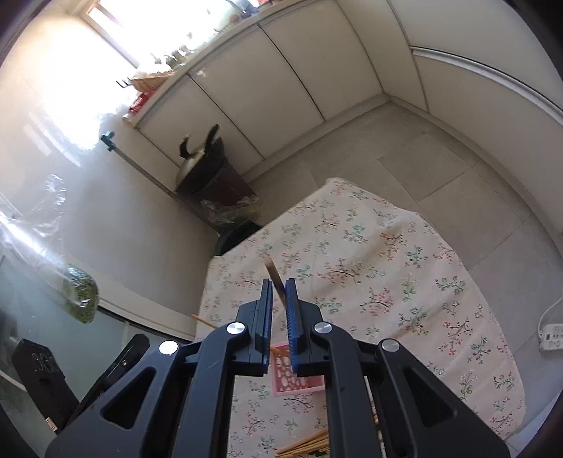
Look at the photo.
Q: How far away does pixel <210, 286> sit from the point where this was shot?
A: Roughly 57.1 cm from the viewpoint.
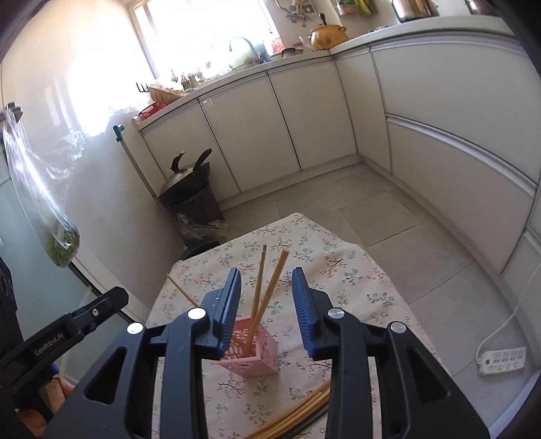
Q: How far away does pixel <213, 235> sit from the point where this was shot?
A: Roughly 102.8 cm from the viewpoint.
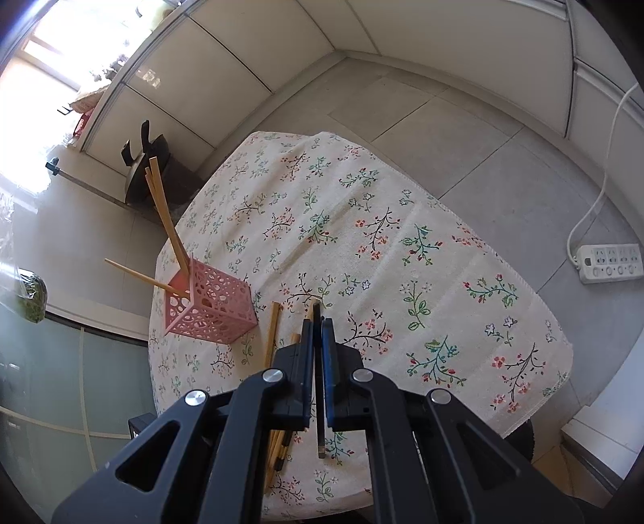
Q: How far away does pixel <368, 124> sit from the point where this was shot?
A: Roughly 70.0 cm from the viewpoint.
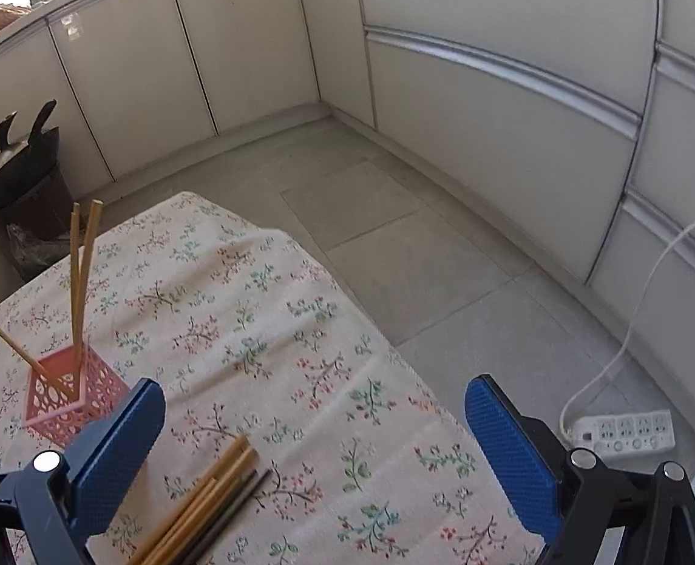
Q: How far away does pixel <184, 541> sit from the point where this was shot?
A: Roughly 22.9 cm from the viewpoint.
